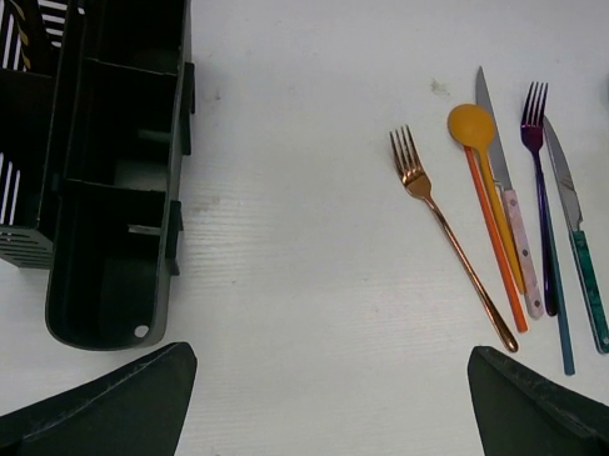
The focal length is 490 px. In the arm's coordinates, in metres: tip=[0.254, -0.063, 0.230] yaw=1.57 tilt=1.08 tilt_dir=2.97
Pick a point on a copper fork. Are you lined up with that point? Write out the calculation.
Copper fork: at (455, 245)
Spot straight below the gripper: (250, 370)
Error right in the picture ≈ 0.165 m
Error up in the picture ≈ 0.106 m
Picture right, in the arm's axes = (cos(yaw), sin(yaw)) = (cos(1.57), sin(1.57)) = (0.001, 1.000)
Picture up, in the arm's axes = (-sin(yaw), cos(yaw)) = (-1.000, 0.001)
Move = error right × picture right + error up × picture up = 0.165 × (0.001, 1.000) + 0.106 × (-1.000, 0.001) = (-0.106, 0.165) m
New position = tip + move = (0.254, -0.063) + (-0.106, 0.165) = (0.148, 0.102) m
Length of the move = √((-0.106)² + 0.165²) = 0.196 m
Lined up (within 0.02 m)? 0.196 ≥ 0.02, so no
